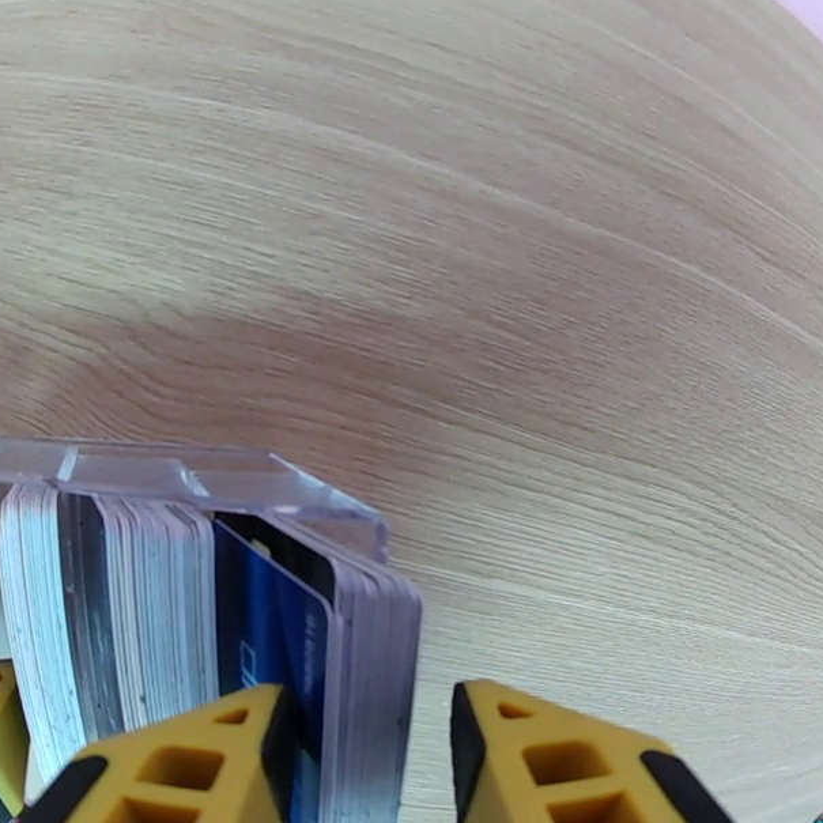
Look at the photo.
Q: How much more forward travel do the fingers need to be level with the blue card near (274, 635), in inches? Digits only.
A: 0.4
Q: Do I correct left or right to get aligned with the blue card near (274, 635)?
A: left
